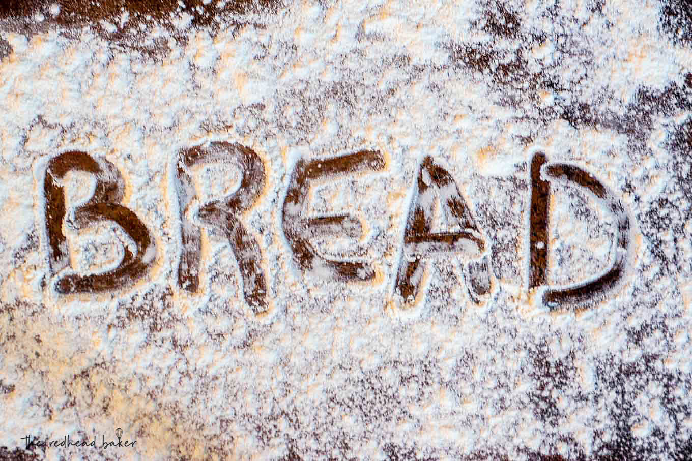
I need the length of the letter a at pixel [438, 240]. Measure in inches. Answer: 3.0 inches, roughly.
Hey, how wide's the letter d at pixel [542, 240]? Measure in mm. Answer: The letter d at pixel [542, 240]: about 52 millimeters.
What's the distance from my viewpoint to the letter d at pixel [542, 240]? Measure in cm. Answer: That's 42.5 centimeters.
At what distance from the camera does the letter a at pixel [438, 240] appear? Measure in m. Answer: Around 0.425 meters.
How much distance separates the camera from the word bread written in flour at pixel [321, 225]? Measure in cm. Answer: Approximately 42.7 centimeters.
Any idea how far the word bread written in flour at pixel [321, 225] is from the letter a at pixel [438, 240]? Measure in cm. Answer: I get 6.0 centimeters.
